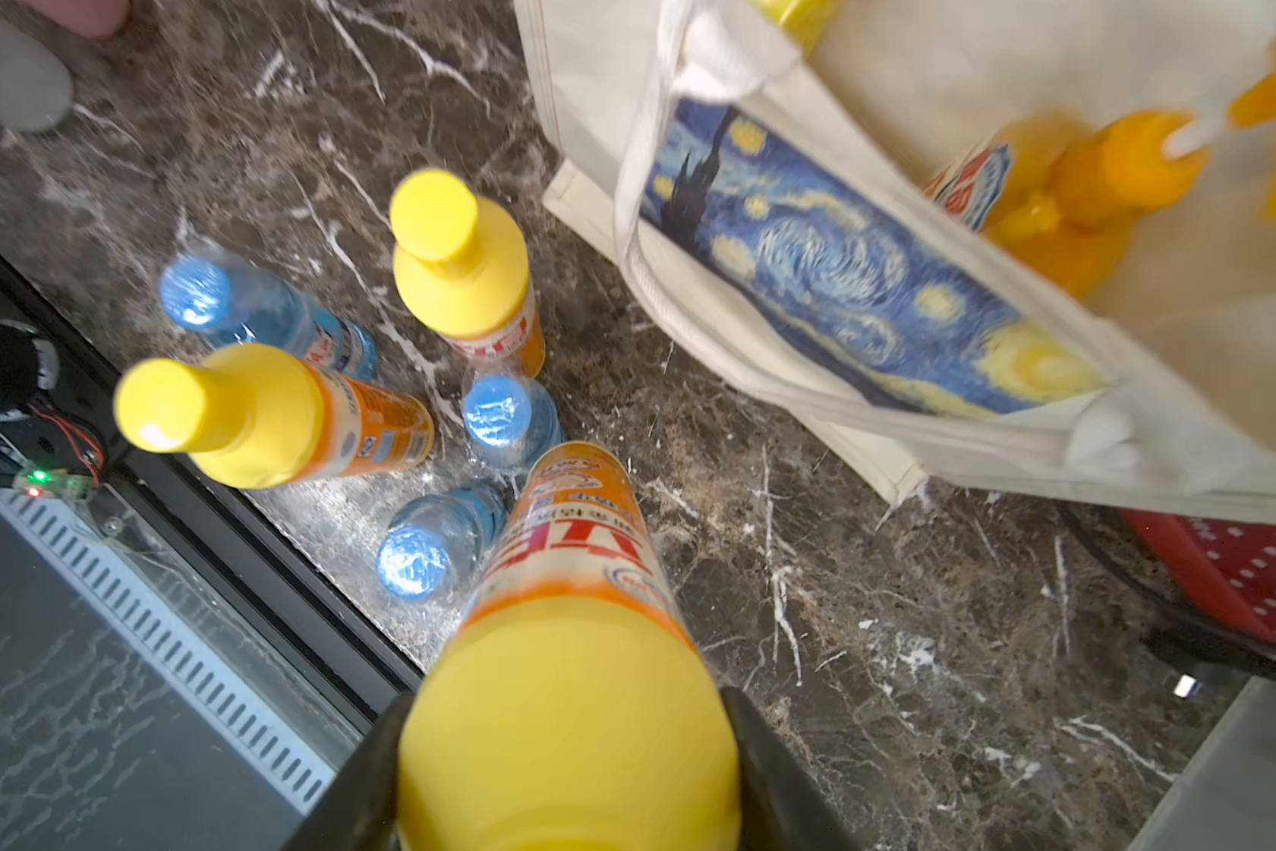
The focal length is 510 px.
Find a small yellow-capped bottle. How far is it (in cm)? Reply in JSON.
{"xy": [461, 265], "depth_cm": 17.3}
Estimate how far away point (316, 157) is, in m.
0.405
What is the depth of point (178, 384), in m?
0.158
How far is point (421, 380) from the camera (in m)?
0.398
